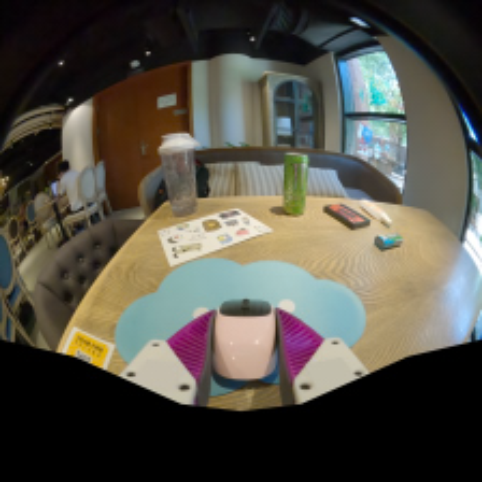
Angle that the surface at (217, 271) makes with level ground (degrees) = 1
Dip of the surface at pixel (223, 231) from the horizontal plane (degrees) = 0
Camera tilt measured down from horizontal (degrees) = 31
